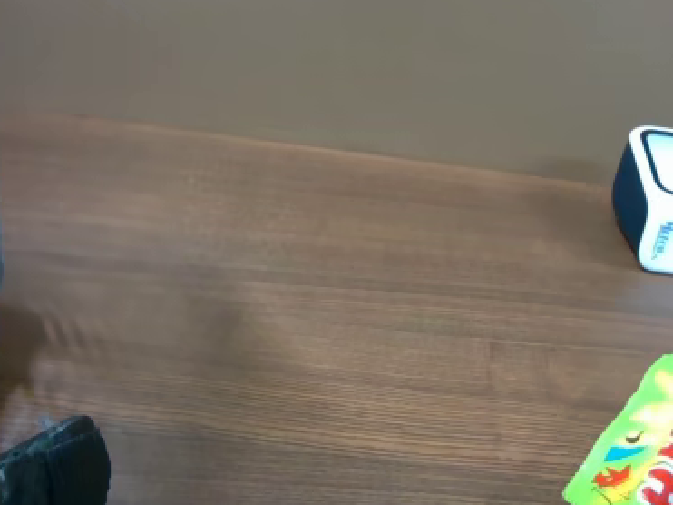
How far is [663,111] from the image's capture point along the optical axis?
1.817 feet

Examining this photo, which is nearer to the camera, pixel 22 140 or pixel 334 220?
pixel 334 220

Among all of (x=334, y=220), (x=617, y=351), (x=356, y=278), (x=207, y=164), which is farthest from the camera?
(x=207, y=164)

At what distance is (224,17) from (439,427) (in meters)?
0.440

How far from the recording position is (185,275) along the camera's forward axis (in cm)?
42.9

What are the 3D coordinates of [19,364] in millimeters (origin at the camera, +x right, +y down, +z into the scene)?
(-173, 61, 350)

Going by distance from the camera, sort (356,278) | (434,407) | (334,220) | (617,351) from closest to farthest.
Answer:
(434,407), (617,351), (356,278), (334,220)

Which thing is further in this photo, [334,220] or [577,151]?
[577,151]

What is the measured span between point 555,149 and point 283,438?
1.416 ft

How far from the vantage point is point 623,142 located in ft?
1.892

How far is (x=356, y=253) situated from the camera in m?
0.463

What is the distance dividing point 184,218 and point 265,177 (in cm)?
10.1

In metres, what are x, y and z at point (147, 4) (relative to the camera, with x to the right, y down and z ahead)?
(-0.177, -0.236, 0.580)

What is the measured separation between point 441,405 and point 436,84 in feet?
1.164

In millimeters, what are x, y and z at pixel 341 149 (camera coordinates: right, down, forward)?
(7, -109, 628)

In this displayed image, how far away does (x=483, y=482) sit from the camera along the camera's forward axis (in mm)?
292

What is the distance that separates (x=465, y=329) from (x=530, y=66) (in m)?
0.301

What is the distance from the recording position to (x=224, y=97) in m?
0.619

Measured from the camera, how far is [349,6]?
0.550 metres

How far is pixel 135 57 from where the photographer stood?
2.001ft

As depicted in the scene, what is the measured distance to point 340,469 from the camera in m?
0.297

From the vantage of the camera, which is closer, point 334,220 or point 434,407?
point 434,407

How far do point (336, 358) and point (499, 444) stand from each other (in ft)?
0.357
